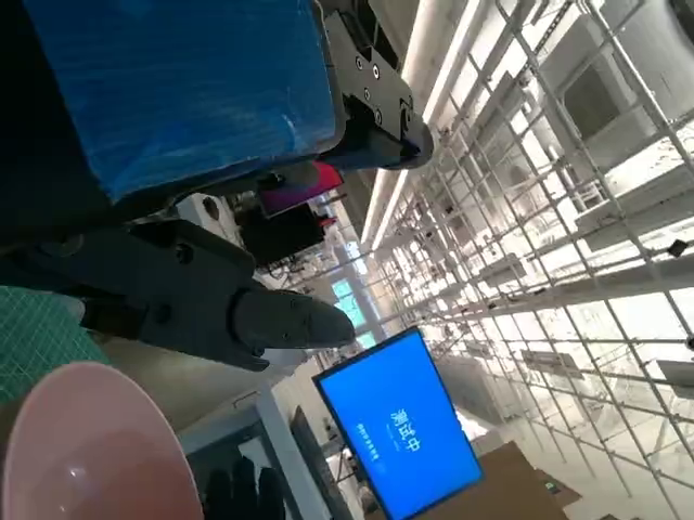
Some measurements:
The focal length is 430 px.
- farther of the bowl at (92, 444) and pixel (373, 260): pixel (373, 260)
- pixel (611, 287) camera depth: 303 cm
- nearer the camera, pixel (274, 241) or pixel (689, 217): pixel (274, 241)
- which farther pixel (357, 285) or pixel (111, 398): pixel (357, 285)
